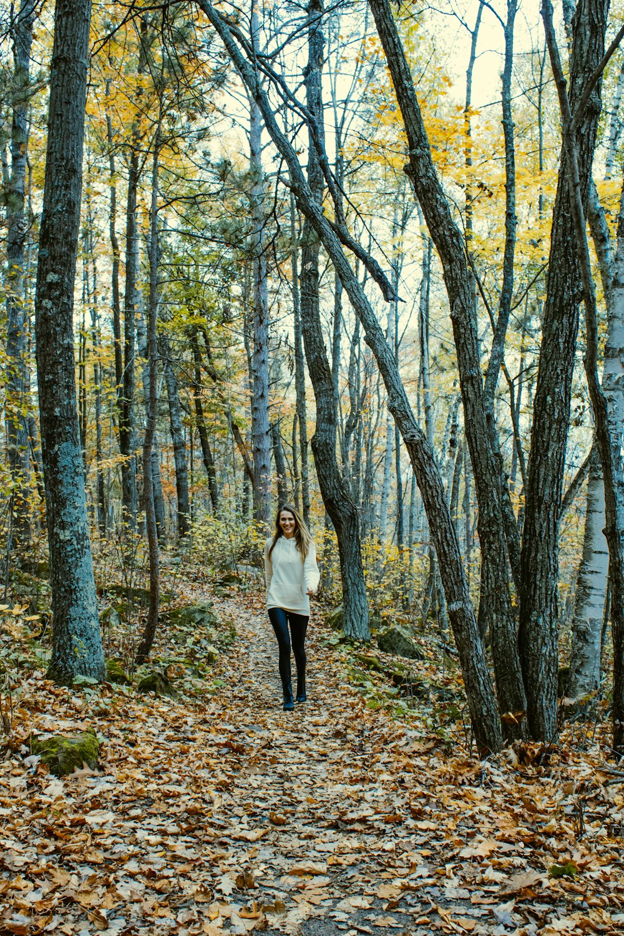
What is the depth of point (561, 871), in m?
2.551
